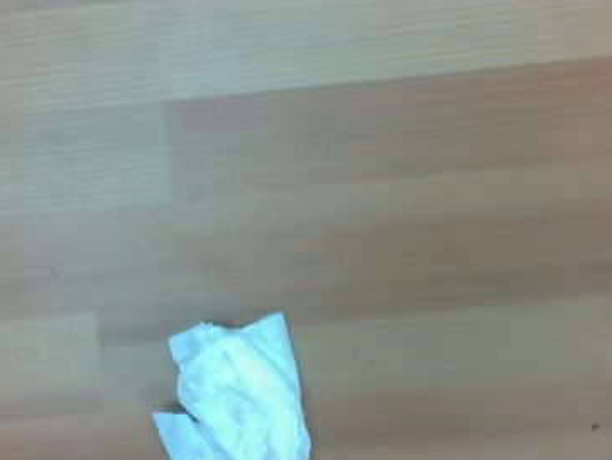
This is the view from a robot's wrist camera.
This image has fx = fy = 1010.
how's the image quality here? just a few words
a bit blurry and low-res
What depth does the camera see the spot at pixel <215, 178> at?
491 millimeters.
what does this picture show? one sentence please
a crumpled white tissue lies on a wooden surface with planks in different shades of brown.
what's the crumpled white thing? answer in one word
tissue
